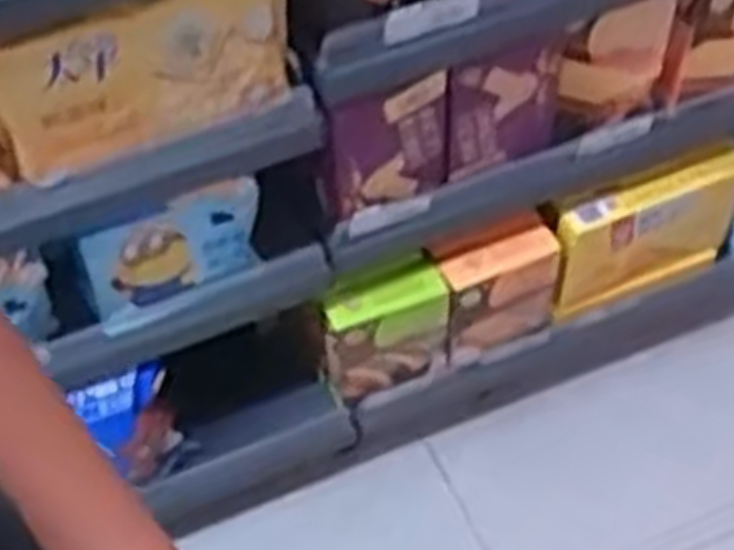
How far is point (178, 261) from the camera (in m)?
1.321
